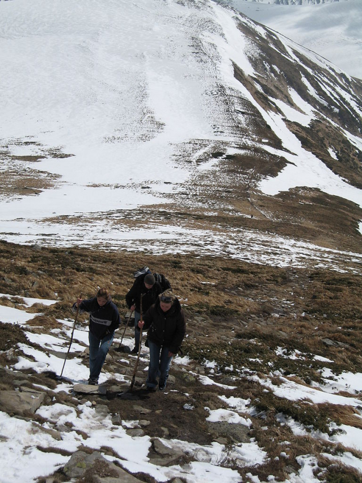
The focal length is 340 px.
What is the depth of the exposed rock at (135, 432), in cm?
593.0
